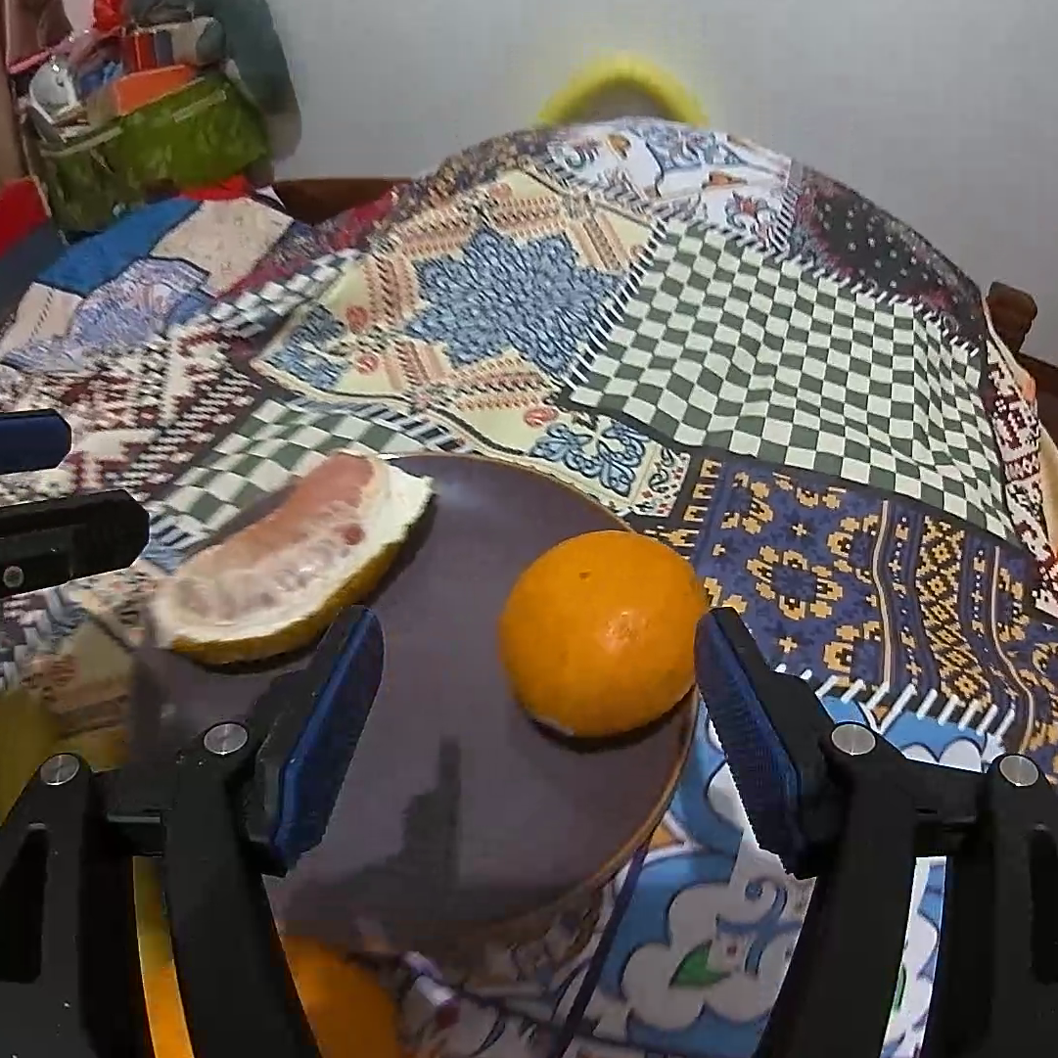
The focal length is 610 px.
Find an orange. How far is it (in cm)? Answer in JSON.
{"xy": [602, 632], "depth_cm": 15.7}
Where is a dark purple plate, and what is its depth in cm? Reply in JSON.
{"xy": [455, 804], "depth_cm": 16.3}
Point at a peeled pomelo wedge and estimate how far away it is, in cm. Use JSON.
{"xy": [289, 578], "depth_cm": 19.9}
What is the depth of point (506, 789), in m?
0.17
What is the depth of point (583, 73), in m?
1.09
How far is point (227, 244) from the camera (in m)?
0.78
